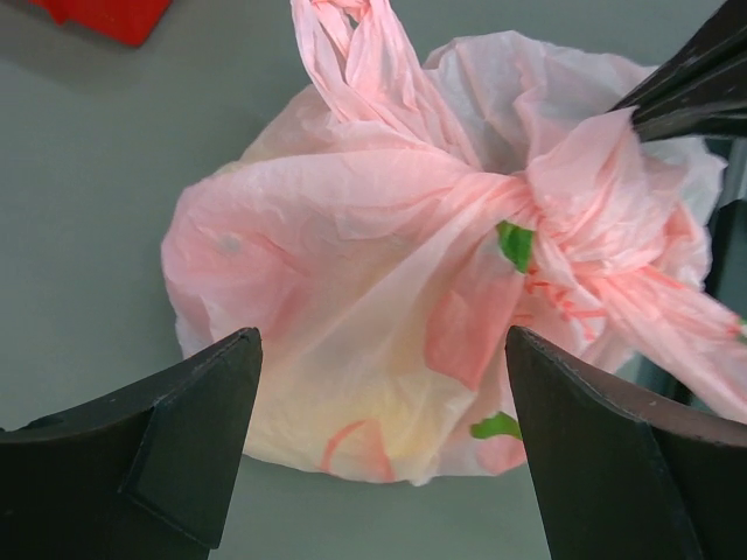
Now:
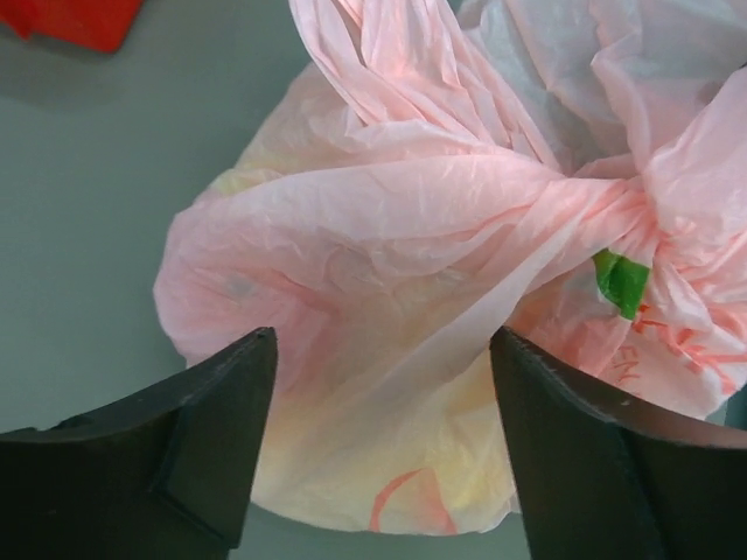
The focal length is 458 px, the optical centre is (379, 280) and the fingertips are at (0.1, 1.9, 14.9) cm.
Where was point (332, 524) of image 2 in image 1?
[290, 460]
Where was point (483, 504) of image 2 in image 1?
[416, 456]
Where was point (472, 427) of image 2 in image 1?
[410, 385]
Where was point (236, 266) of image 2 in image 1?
[231, 227]
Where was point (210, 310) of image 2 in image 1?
[206, 263]
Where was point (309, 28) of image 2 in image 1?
[309, 53]
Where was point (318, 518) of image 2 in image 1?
[281, 454]
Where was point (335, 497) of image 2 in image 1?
[295, 436]
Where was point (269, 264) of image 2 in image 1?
[256, 227]
